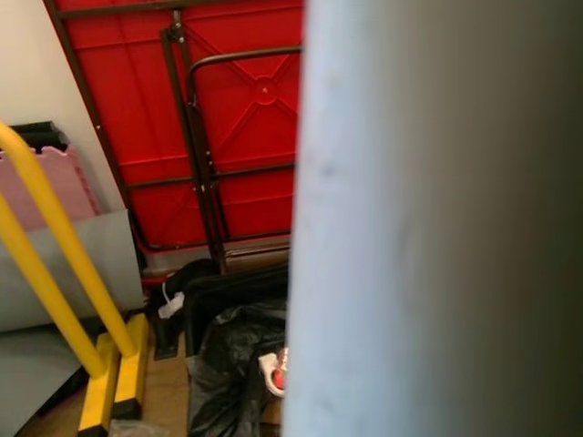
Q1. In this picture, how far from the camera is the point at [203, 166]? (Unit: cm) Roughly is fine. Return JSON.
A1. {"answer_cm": 88}

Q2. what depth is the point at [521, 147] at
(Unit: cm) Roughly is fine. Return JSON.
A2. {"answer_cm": 5}

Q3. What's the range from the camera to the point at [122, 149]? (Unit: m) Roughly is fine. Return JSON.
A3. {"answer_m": 0.91}

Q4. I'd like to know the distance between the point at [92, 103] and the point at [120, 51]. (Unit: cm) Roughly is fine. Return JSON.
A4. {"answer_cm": 14}

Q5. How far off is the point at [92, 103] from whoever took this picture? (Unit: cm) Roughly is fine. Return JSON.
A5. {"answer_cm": 86}

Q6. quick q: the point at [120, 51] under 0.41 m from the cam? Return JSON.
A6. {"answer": false}

